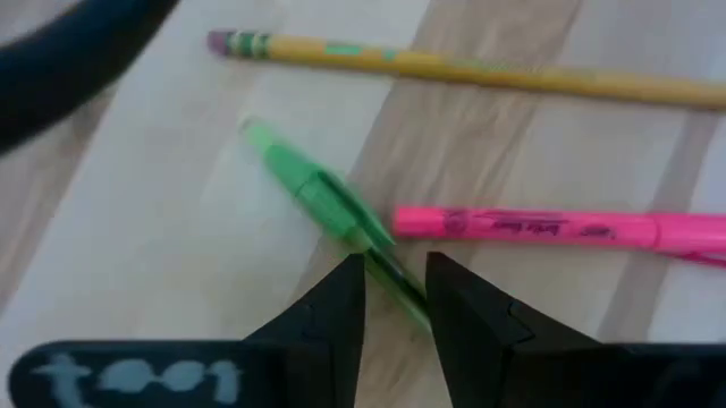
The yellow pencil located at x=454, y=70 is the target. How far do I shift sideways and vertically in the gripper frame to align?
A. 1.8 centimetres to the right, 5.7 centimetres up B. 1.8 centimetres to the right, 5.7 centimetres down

A. 1.8 centimetres to the right, 5.7 centimetres up

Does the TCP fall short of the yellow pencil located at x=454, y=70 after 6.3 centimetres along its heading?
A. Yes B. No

B. No

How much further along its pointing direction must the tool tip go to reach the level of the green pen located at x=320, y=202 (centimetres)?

1.1 centimetres

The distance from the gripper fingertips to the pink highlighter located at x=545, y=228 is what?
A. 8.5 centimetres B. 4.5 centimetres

B. 4.5 centimetres

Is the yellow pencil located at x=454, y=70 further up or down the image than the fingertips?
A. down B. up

B. up

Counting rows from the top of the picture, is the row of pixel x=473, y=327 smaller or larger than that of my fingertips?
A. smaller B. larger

B. larger

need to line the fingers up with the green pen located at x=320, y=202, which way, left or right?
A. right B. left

B. left

